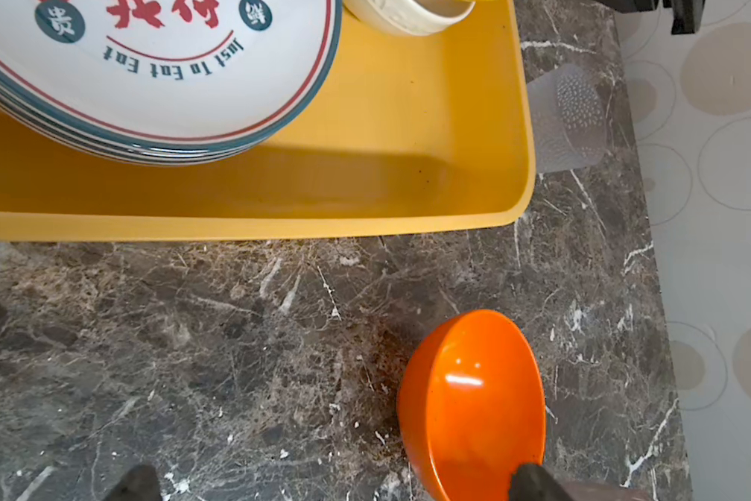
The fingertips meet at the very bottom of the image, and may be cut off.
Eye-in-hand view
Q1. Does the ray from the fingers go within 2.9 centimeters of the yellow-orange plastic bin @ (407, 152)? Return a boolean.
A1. False

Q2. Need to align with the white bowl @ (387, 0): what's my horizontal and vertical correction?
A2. Right 3.5 centimeters / up 5.9 centimeters

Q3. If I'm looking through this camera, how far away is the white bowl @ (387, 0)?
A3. Around 29.0 centimeters

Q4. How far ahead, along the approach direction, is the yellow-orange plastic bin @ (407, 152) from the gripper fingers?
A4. Around 28.1 centimeters

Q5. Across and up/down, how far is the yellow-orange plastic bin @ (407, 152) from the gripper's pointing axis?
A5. Right 5.8 centimeters / down 4.0 centimeters

